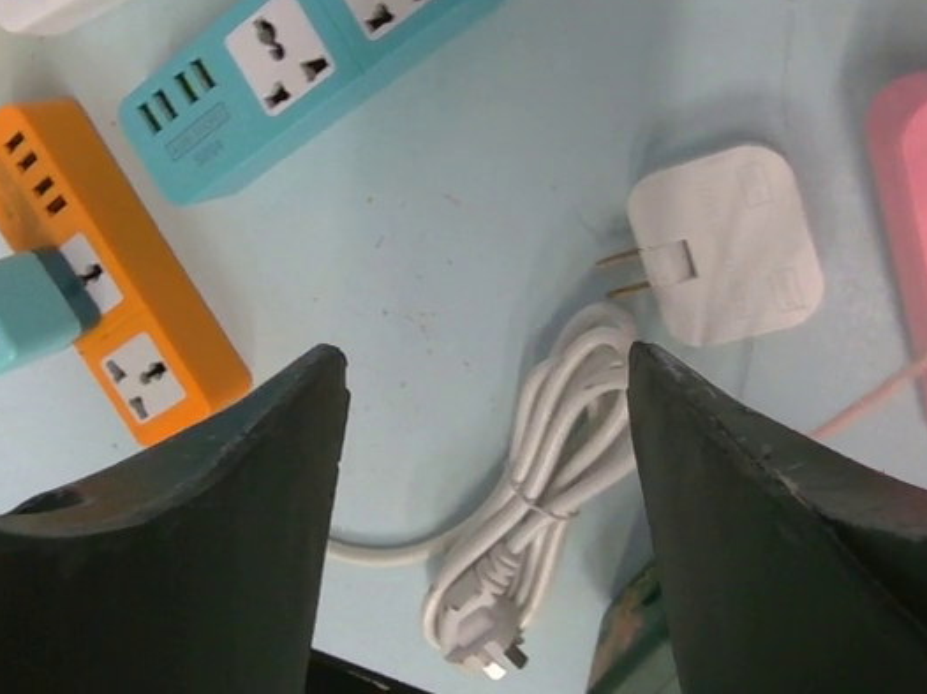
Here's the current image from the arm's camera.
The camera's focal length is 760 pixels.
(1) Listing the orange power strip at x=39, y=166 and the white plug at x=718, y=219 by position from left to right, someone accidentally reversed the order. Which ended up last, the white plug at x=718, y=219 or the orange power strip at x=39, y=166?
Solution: the orange power strip
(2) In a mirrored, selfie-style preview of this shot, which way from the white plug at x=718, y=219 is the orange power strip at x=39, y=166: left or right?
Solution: right
